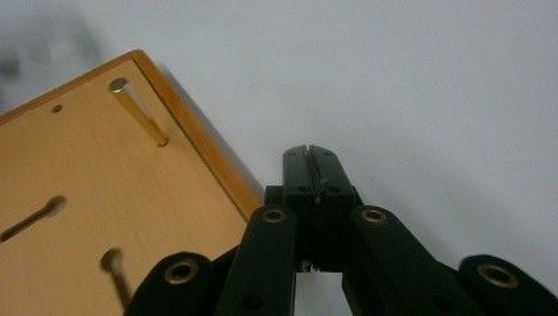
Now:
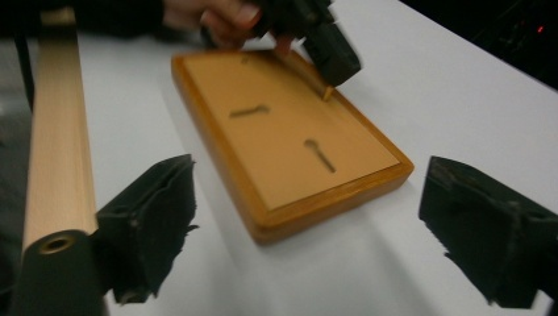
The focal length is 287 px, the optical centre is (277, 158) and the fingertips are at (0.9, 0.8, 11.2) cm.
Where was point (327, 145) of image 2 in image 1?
[136, 251]
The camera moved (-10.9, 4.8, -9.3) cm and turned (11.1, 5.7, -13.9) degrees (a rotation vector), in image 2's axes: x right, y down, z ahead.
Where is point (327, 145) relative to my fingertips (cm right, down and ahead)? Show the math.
Match in image 1: (136, 251)
Lens distortion: small
With the camera's turn undone = (136, 251) rotated by (-11.1, -5.7, 13.9) degrees = (57, 278)
Shift in x = 57 - 327 = -270 px
Pixels from centre = 57 - 277 = -220 px
Depth = (focal length · move right - pixels from centre · move ahead) / shift = (287 · (-10.9) - (-220) · (-9.3)) / (-270) = (-3128.3 - 2046) / (-270) = -5174.3 / (-270) = 19.2 cm
Right of the camera = (x - centre x) · depth / focal length = (327 - 277) · 19.2 / 287 = 3.3 cm
Down from the camera = (y - centre y) · depth / focal length = (145 - 158) · 19.2 / 287 = -0.9 cm
Offset = (right, down, depth) - fingertips = (3.3, -0.9, 19.2) - (0.9, 0.8, 11.2) = (2.4, -1.7, 8.0) cm
If I closed now, would that point be between the fingertips? no
